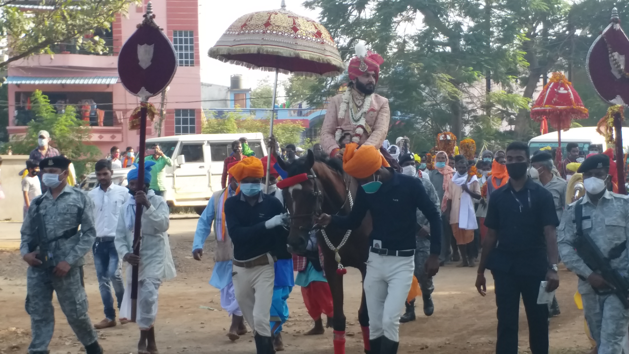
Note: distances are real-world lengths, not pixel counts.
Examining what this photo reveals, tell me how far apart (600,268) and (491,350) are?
7.05 ft

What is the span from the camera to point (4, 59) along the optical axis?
597 inches

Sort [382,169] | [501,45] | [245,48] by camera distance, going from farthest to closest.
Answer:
[501,45]
[245,48]
[382,169]

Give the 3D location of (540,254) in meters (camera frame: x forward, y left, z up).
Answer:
(5.68, -1.79, -0.61)

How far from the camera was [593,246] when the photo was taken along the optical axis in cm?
551

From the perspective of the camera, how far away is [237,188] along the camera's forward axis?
748 centimetres

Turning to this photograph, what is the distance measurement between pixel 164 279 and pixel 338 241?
6.54ft

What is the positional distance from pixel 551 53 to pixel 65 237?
1237 inches

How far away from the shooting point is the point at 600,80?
265 inches

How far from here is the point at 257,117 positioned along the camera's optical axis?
58.7 metres

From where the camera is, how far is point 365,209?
5941 mm

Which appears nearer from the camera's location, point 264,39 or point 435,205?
point 435,205

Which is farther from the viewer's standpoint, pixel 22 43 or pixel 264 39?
pixel 22 43

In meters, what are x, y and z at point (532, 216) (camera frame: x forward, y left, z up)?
(5.63, -1.71, -0.31)

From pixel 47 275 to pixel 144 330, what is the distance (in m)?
1.21

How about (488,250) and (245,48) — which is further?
(245,48)

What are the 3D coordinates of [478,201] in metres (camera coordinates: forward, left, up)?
(13.17, -3.01, -0.44)

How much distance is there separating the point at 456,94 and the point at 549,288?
21.7 m

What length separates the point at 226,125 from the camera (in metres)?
37.6

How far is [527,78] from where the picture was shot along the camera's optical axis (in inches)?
1380

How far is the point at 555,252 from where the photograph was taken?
5.54 metres

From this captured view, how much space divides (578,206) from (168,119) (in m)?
30.5

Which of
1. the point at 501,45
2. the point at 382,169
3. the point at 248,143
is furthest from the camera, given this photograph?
the point at 501,45
